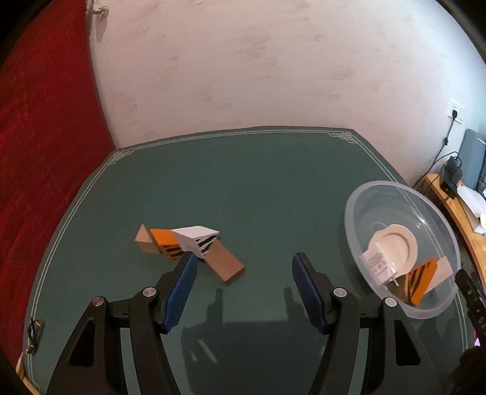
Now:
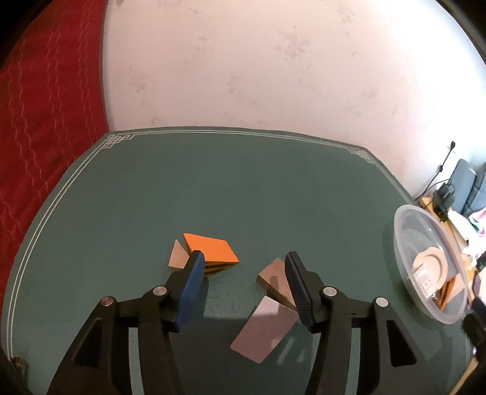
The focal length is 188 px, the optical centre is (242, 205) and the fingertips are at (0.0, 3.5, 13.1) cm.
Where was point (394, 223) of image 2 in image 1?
[348, 201]
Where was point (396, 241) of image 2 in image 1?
[345, 220]
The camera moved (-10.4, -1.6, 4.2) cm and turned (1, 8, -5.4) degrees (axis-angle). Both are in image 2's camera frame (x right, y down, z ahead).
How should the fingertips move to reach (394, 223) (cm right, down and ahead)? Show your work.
Match in image 1: (348, 201)
Lens distortion: too large to triangulate
Estimated depth ≈ 19.7 cm
Right of the camera ≈ 21.2 cm
Down from the camera ≈ 2.5 cm
From the fingertips = (right, down, depth) - fingertips = (21.2, 2.5, 19.7) - (0.0, 3.5, 13.1) = (21.2, -1.0, 6.6) cm
Between the fingers? no
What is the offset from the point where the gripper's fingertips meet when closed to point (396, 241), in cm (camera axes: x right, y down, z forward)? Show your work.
Match in image 1: (345, 220)
Lens distortion: too large to triangulate
Estimated depth ≈ 17.7 cm
Right of the camera ≈ 19.6 cm
Down from the camera ≈ 4.6 cm
From the fingertips = (right, down, depth) - fingertips = (19.6, 4.6, 17.7) - (0.0, 3.5, 13.1) = (19.6, 1.1, 4.6) cm
Between the fingers? no
